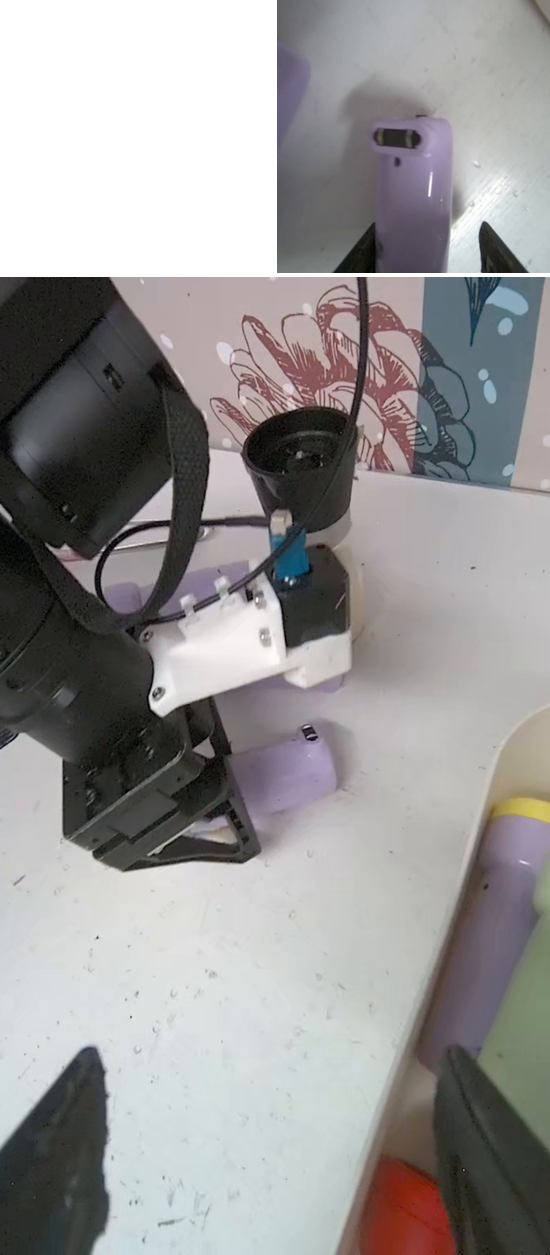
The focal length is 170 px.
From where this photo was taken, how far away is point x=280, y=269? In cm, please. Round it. 11 cm
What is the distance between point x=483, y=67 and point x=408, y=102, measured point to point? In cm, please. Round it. 5 cm
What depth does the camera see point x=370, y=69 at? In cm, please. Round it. 9 cm
